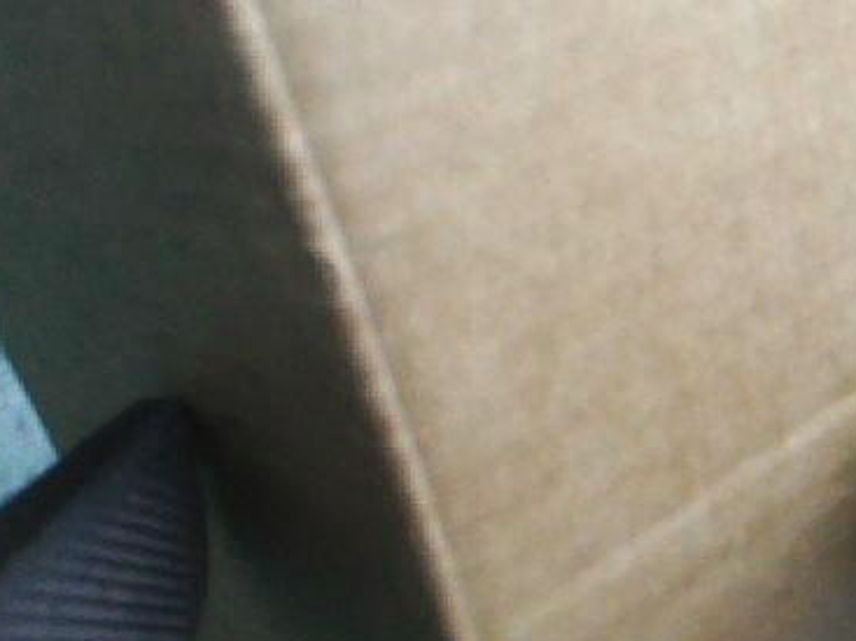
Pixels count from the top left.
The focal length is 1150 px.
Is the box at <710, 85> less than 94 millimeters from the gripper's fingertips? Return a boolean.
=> true
